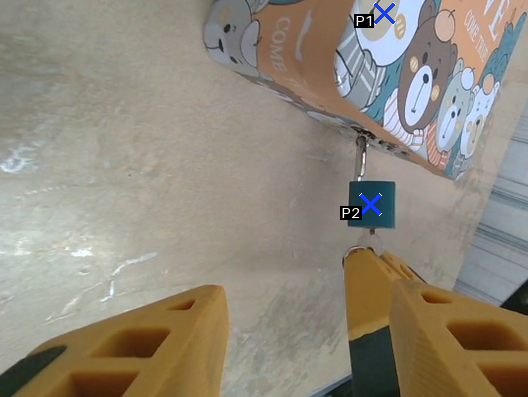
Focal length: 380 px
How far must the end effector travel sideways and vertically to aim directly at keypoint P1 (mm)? right: 26 mm and up: 59 mm
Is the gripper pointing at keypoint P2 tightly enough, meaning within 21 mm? no
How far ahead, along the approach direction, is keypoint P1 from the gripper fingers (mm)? 66 mm
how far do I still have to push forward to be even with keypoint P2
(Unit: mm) 98 mm
